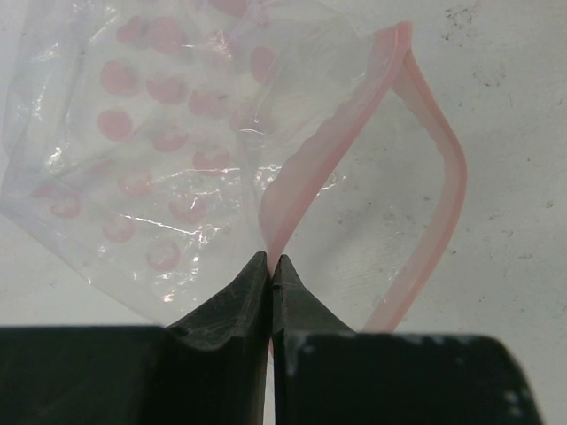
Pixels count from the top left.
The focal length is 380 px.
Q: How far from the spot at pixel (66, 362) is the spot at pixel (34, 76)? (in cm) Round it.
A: Roughly 38 centimetres.
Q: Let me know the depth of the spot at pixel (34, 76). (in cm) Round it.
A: Depth: 33 centimetres.
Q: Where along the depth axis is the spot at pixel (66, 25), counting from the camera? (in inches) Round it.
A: 13 inches.
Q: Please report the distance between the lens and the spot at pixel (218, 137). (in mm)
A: About 319 millimetres from the camera.
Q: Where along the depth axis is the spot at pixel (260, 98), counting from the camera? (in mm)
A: Roughly 311 millimetres from the viewpoint.
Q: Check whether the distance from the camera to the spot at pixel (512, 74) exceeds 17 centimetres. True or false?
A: true
